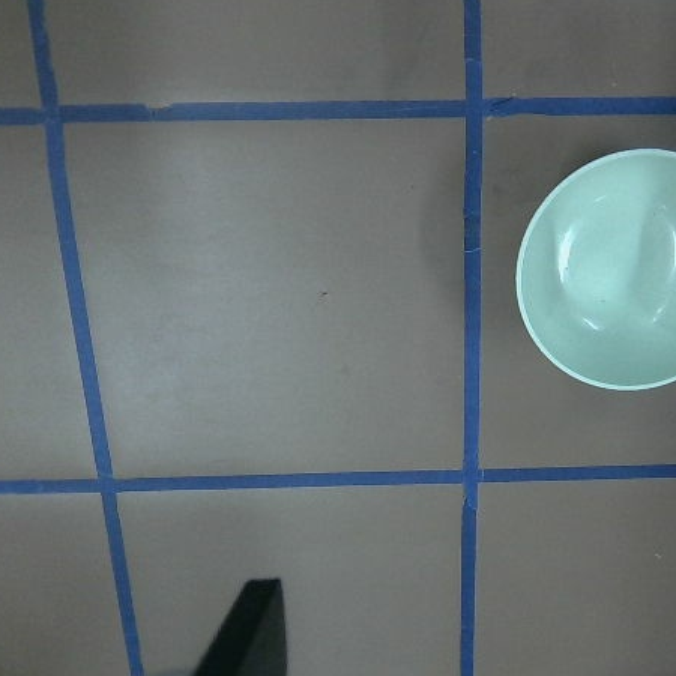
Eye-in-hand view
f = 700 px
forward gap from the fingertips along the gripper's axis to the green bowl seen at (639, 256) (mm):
285
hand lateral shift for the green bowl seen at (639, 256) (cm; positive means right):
11.1
